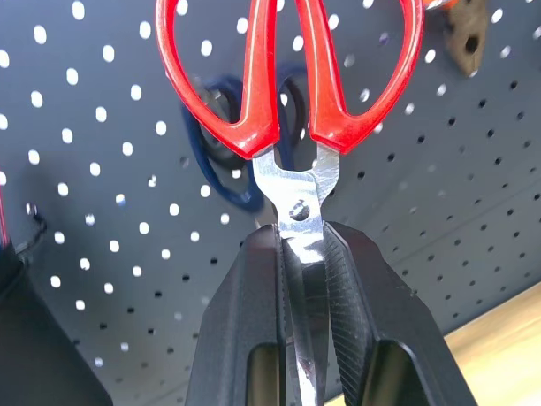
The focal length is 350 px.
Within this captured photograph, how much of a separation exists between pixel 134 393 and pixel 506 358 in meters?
0.30

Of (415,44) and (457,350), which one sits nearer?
(415,44)

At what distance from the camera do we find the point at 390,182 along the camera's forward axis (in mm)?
238

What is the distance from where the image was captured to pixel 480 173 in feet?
0.82

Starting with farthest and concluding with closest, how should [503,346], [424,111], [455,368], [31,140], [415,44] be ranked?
[503,346]
[424,111]
[31,140]
[415,44]
[455,368]

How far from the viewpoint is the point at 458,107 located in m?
0.22

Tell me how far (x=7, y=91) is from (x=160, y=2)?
13.7 cm

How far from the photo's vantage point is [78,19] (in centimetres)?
16.5

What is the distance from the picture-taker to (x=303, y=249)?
0.10m

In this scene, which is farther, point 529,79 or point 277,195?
point 529,79

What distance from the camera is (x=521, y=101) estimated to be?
8.98 inches

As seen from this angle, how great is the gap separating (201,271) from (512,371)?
0.25 metres

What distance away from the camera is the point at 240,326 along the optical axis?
62 millimetres

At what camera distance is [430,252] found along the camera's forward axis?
274 millimetres

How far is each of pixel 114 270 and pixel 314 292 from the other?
0.586ft

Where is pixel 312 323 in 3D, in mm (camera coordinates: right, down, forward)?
(11, 32, 93)

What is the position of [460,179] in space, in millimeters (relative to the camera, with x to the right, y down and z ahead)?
(137, -17, 249)

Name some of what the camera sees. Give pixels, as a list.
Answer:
- blue-handled scissors [199,149]
